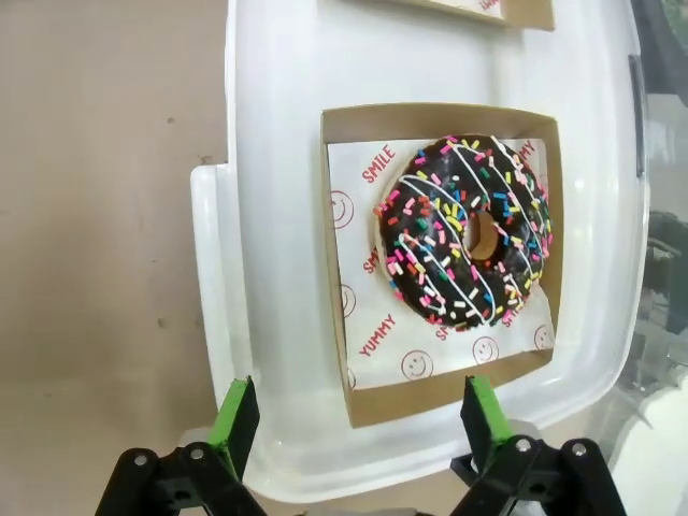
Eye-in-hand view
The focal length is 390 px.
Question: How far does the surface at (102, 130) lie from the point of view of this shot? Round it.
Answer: Around 16 centimetres.

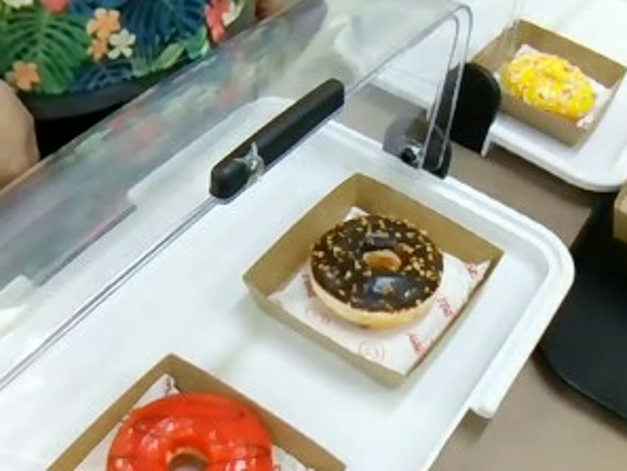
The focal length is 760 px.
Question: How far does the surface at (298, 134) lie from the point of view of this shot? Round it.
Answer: Around 34 centimetres.

